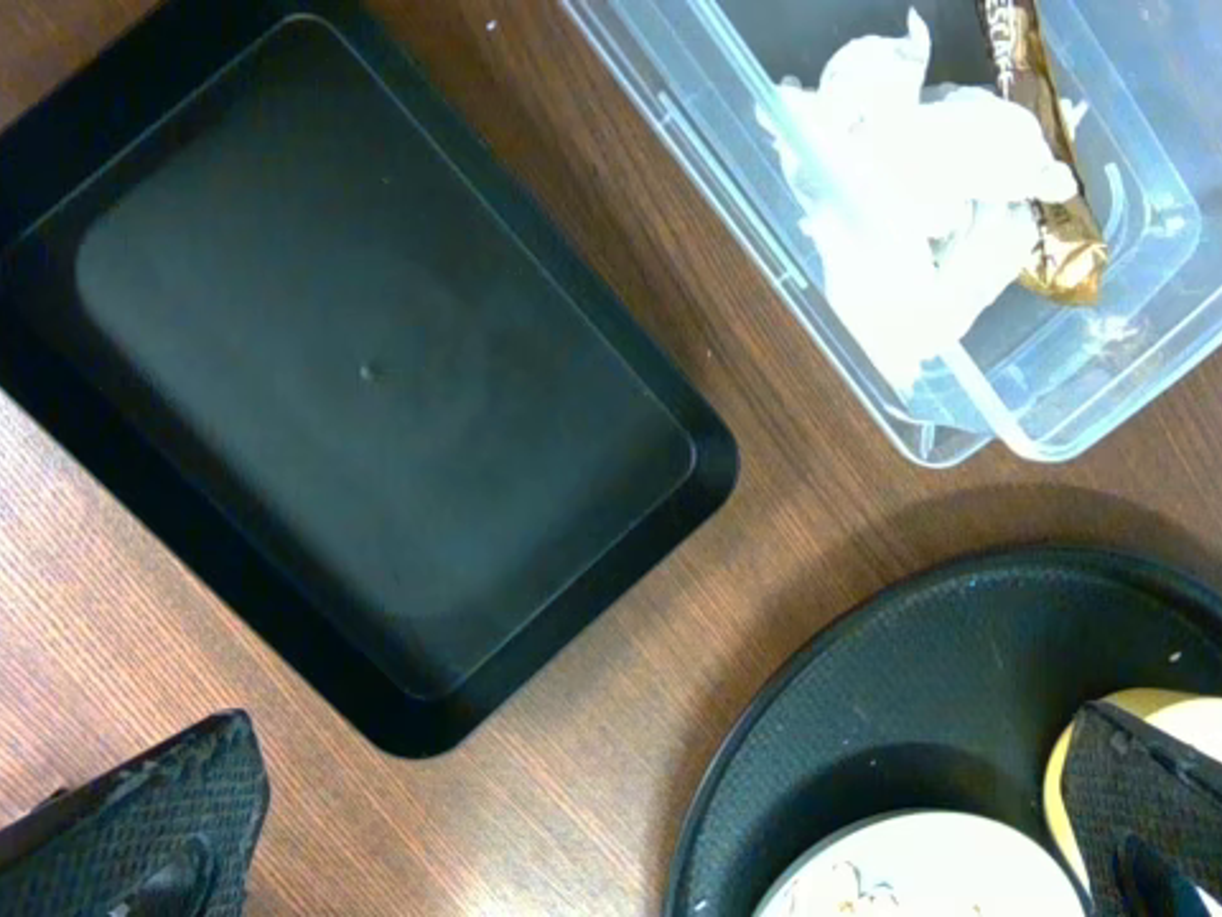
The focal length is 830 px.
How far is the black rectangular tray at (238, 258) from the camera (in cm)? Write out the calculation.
Actual size ≈ 28.1 cm
Opposite edges: (71, 81), (571, 638)
Apparent size = √((571 − 71)² + (638 − 81)²) = 748 px
Depth = focal length × actual size ÷ apparent size = 830 × 28.1 ÷ 748 = 31.2 cm
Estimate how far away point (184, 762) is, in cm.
8.1
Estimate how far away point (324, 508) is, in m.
0.347
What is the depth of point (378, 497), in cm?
35.1
